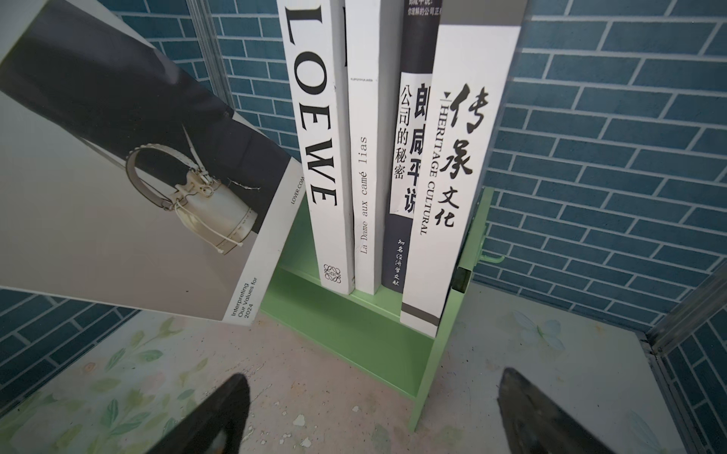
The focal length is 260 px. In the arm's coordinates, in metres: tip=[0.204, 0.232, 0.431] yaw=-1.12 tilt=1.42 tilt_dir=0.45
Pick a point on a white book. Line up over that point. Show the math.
White book: at (478, 25)
Where the gripper would land: below the image
Error right in the image: about 0.060 m
Error up in the image: about 0.123 m
Image right, in the arm's axes = (cos(yaw), sin(yaw)) = (cos(-1.12), sin(-1.12)) = (0.436, -0.900)
Image up, in the arm's axes = (-sin(yaw), cos(yaw)) = (0.900, 0.436)
Move = error right * image right + error up * image up = 0.060 * (0.436, -0.900) + 0.123 * (0.900, 0.436) = (0.137, 0.000) m
Goal = tip + move = (0.204, 0.232) + (0.137, 0.000) = (0.341, 0.232) m
Length of the move = sqrt(0.137^2 + 0.000^2) = 0.137 m
Already lined up (within 0.02 m)? 0.137 >= 0.02, so no
